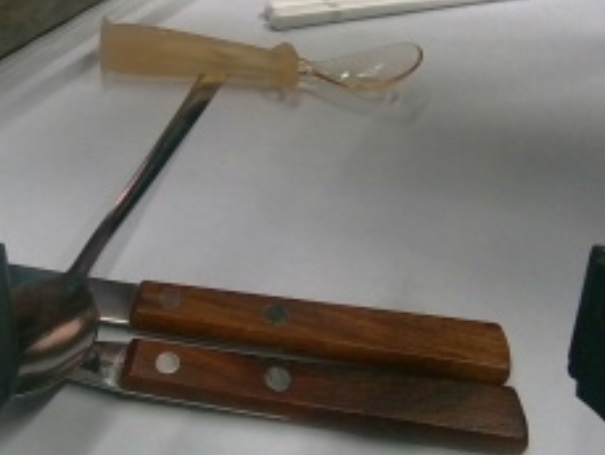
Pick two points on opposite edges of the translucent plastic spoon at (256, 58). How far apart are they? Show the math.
Actual span ≈ 13.6 cm
Opposite edges: (100, 48), (414, 70)
Apparent span = √((414 − 100)² + (70 − 48)²) = 315 px
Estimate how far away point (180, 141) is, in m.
0.208
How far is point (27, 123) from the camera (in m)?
0.207
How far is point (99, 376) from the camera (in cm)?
13.9
